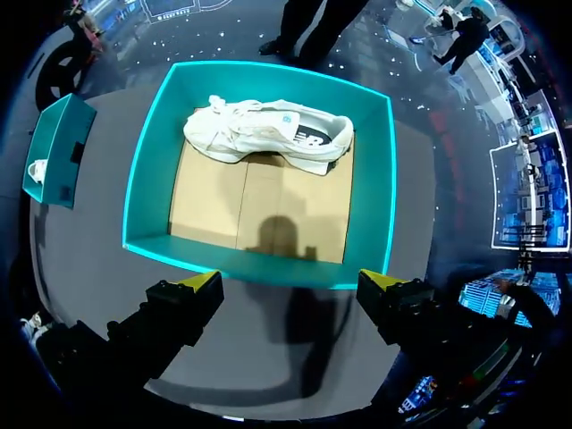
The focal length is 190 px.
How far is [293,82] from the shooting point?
0.257 metres

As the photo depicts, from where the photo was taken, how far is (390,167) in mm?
246

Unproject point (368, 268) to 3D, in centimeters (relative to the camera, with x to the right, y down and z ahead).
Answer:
(12.0, 9.7, 26.3)

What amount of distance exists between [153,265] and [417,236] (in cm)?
62.0

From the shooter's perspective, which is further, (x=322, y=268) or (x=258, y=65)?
(x=322, y=268)

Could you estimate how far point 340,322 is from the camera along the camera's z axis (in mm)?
354

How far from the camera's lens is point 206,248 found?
289 mm

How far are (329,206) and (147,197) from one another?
32.1 cm

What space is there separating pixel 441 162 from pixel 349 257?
1421 millimetres

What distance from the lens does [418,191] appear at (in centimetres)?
40.6

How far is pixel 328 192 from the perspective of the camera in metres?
0.362

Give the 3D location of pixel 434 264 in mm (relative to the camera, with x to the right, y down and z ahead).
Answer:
(1080, 437, 1065)

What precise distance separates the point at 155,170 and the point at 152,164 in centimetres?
1.6

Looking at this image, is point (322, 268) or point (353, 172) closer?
point (322, 268)

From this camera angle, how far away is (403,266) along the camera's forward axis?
0.386 metres

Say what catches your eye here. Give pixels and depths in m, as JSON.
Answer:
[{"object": "shoe", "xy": [269, 135], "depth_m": 0.242}]

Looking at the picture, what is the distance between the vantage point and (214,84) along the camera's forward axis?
263 millimetres

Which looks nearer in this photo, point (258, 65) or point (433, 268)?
point (258, 65)
